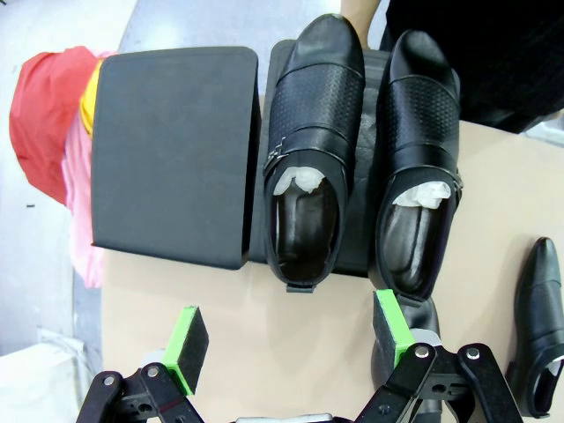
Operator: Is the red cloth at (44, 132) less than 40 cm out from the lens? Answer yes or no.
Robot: No
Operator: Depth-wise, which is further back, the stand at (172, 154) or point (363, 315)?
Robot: Point (363, 315) is more distant.
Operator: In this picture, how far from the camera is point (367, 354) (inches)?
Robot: Somewhere near 15.9 in.
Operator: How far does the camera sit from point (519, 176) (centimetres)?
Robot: About 39.5 cm.
